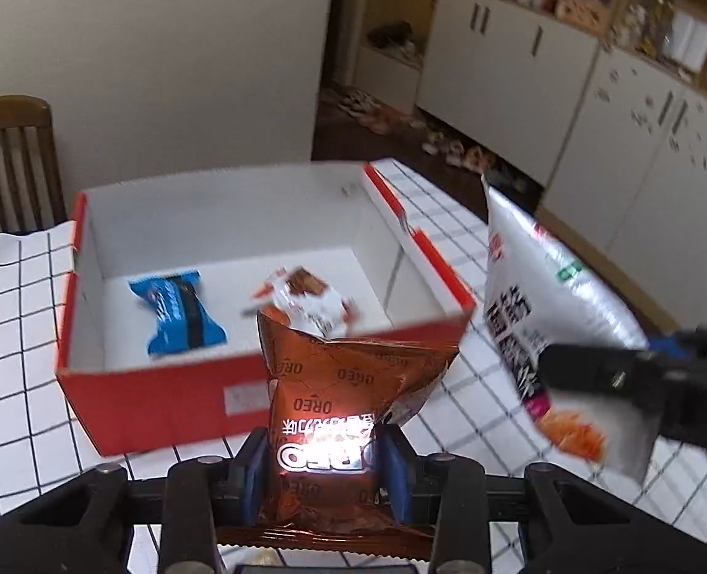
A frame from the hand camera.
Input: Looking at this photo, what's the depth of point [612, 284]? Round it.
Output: Maybe 1.88 m.
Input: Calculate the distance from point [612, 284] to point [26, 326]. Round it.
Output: 2.14 m
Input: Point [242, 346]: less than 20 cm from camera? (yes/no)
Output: no
